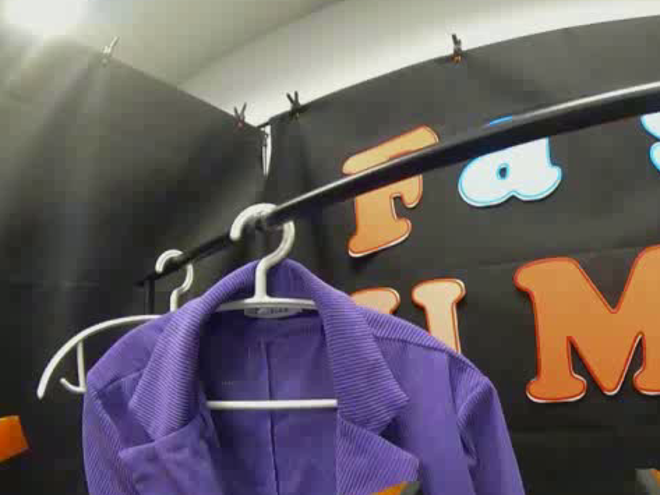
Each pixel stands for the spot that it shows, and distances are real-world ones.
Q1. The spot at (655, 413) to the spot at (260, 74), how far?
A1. 98.7 inches

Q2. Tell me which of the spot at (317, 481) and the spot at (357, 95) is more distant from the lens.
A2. the spot at (357, 95)

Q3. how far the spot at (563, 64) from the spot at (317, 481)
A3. 44.3 inches

